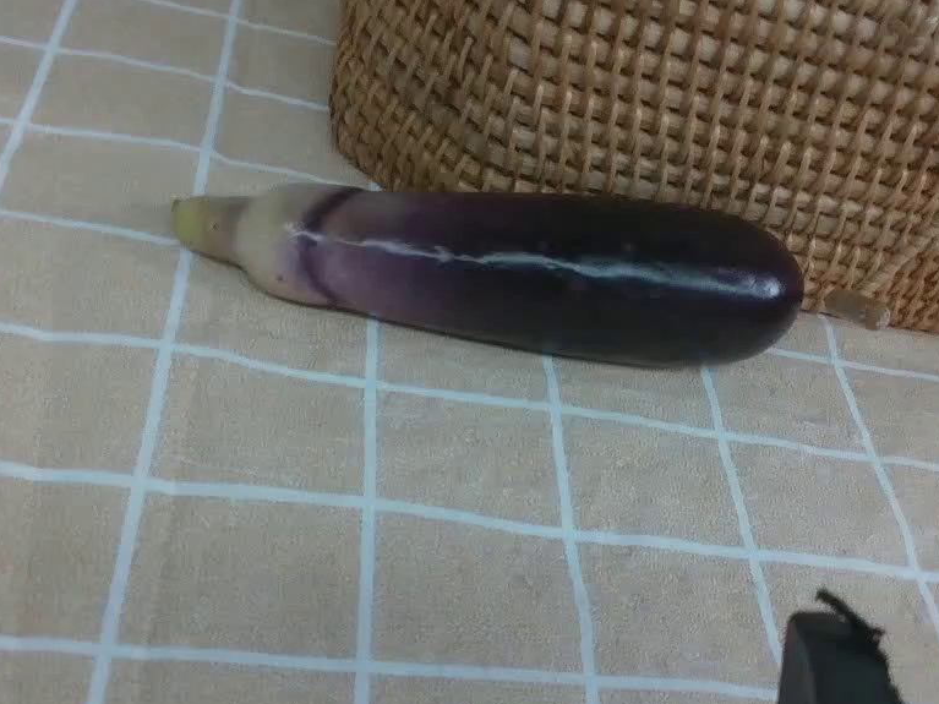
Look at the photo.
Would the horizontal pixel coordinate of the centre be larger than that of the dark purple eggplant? no
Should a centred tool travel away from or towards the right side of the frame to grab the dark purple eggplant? towards
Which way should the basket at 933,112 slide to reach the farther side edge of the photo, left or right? left
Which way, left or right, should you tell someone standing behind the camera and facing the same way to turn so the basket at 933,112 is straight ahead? right
